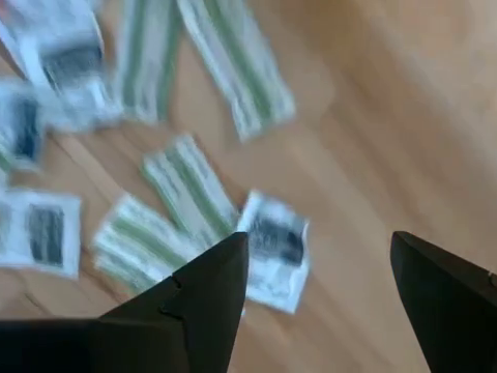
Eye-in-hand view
I need the small white sachet located at (273, 226) at the green-striped sachet located at (179, 174). Do I move it left or right in the picture?
[a] left
[b] right

[a]

If the robot picked up the green-striped sachet located at (179, 174), which way would it have to carry it in the image to reach the green-striped packet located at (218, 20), down or up?
[a] down
[b] up

[b]

Is advancing the gripper 200 mm enough to take its fingertips past the green-striped packet?
[a] Yes
[b] No

[a]

is the gripper right of the green-striped packet?
[a] Yes
[b] No

[a]

